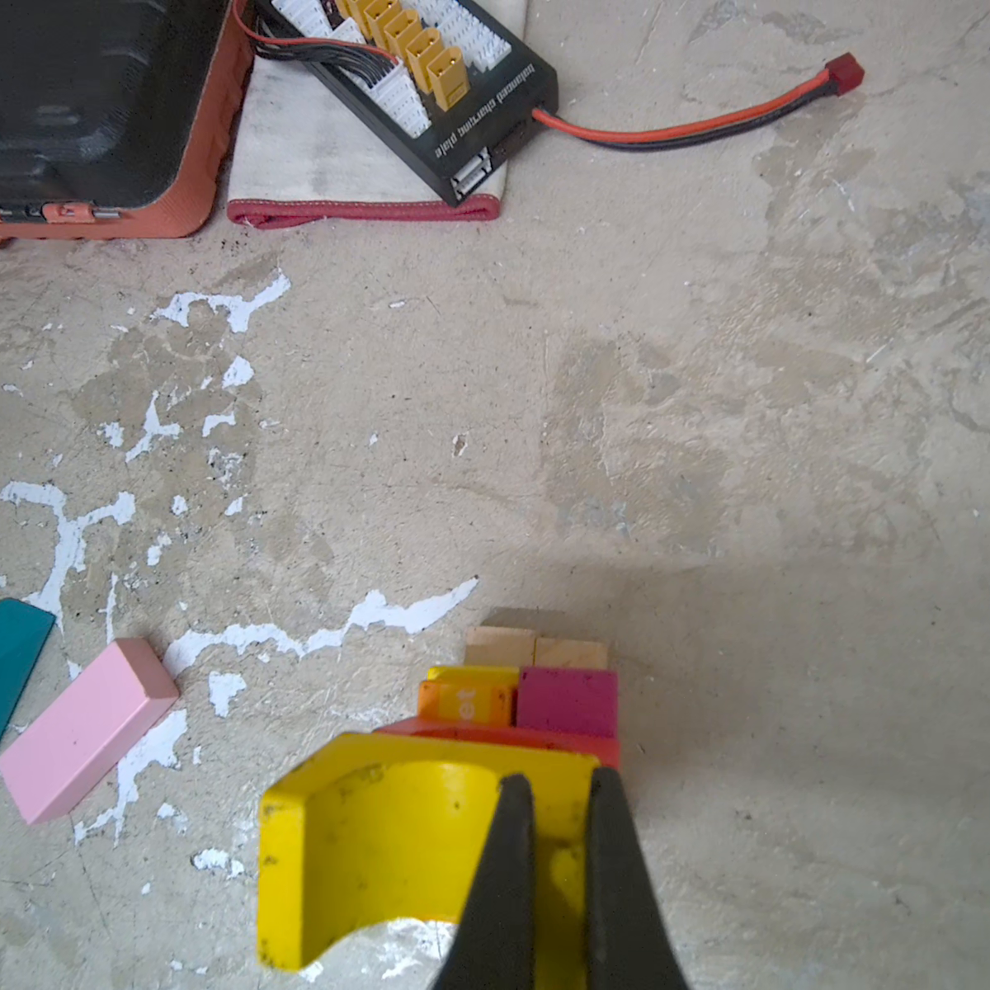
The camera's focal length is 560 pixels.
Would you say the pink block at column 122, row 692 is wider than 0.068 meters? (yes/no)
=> No
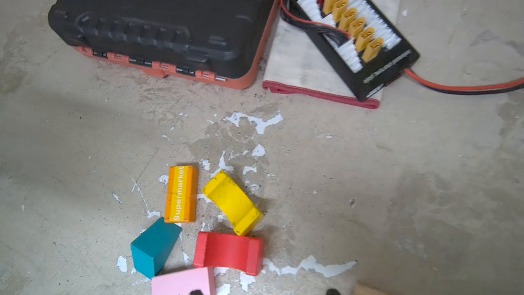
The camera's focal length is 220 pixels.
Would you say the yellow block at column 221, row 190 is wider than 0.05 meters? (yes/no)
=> No
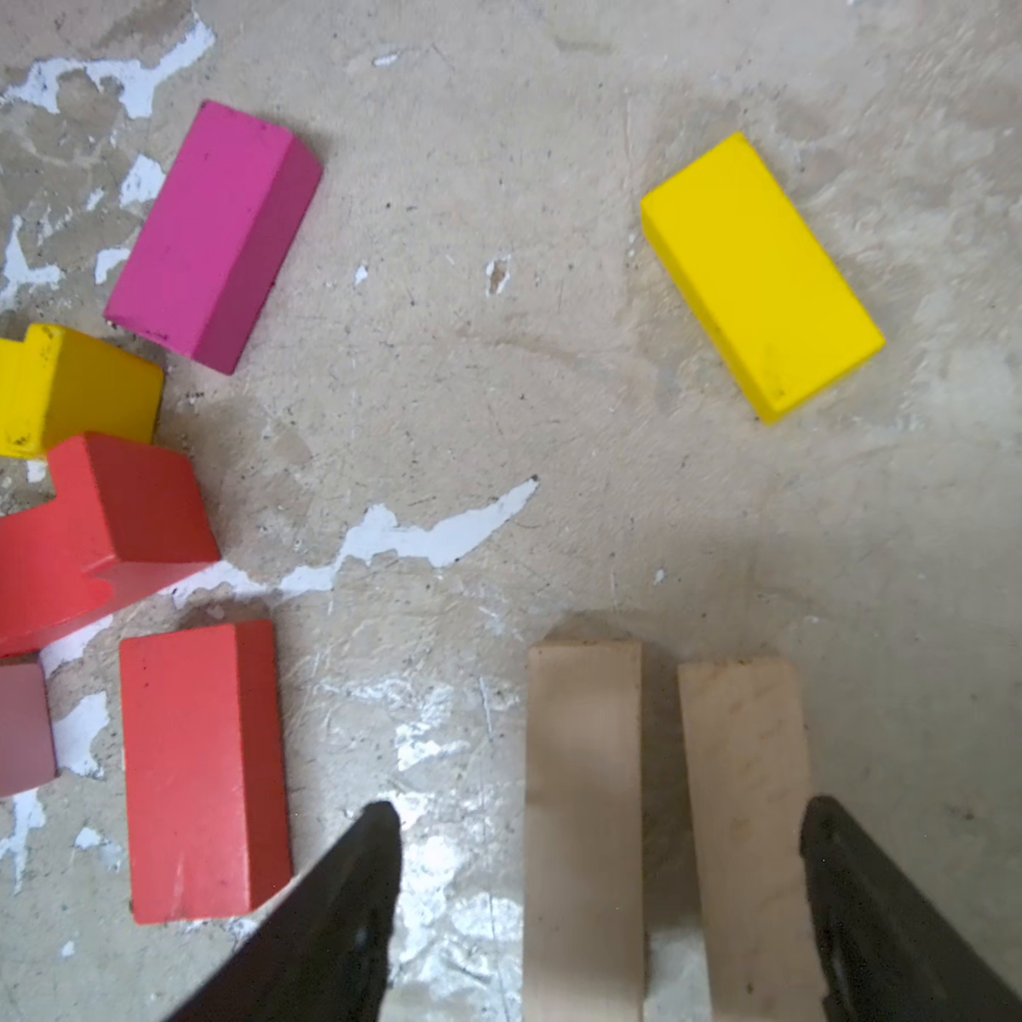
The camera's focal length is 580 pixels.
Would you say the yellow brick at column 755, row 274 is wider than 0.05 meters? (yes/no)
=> No
